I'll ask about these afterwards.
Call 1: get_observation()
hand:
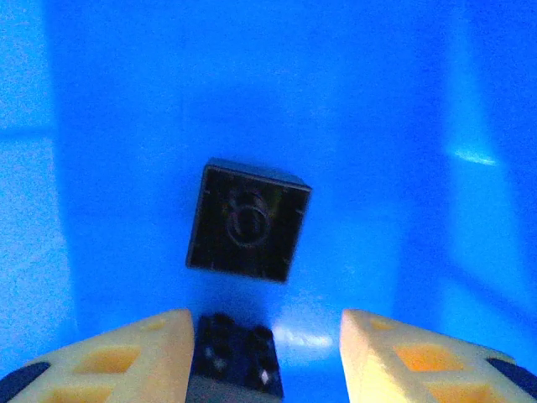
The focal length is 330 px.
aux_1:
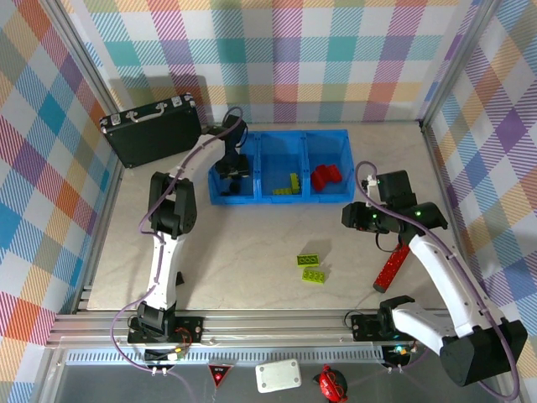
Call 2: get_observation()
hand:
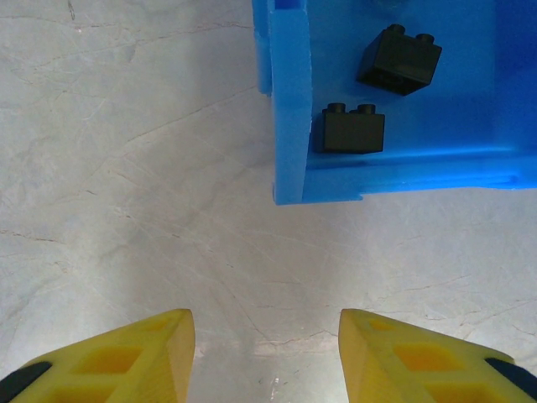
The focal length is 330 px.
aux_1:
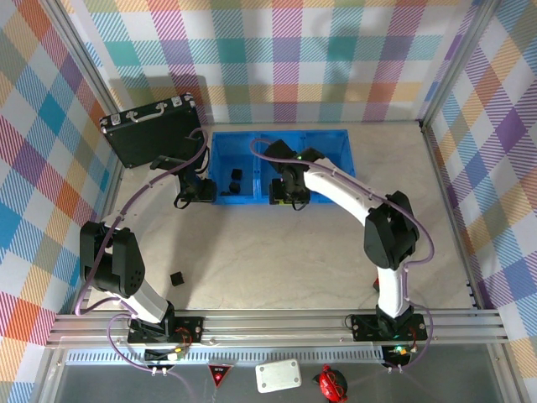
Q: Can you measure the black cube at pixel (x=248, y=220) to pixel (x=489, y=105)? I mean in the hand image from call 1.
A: roughly 96 millimeters
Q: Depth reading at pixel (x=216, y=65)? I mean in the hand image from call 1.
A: roughly 106 millimeters
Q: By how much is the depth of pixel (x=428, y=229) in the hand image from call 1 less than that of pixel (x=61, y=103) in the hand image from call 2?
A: 71 millimeters
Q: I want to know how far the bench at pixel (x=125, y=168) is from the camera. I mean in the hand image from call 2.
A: roughly 203 millimeters
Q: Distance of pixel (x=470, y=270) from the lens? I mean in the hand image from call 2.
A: roughly 214 millimeters
